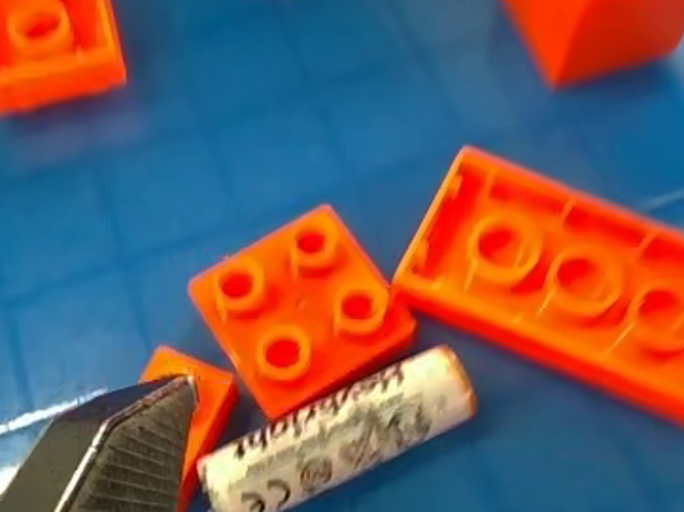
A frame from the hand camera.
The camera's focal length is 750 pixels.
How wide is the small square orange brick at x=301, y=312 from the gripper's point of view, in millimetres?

roughly 32 mm

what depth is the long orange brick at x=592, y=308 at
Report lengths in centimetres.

It's about 13.3 cm away.

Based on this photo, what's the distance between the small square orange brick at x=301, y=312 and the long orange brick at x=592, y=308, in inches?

Somewhere around 2.1 in.

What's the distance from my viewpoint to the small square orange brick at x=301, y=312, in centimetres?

The small square orange brick at x=301, y=312 sits about 13.7 cm away.

